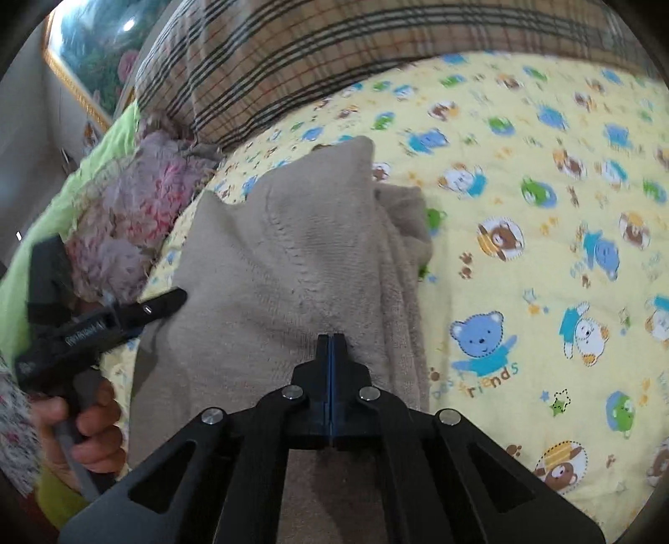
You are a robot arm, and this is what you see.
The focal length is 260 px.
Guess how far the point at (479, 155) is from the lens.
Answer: 156 mm
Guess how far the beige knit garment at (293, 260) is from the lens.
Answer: 135 mm
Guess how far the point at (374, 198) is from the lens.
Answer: 131 mm
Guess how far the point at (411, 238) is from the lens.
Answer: 142 mm
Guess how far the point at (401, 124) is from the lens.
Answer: 208 mm
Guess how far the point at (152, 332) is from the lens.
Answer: 171 mm
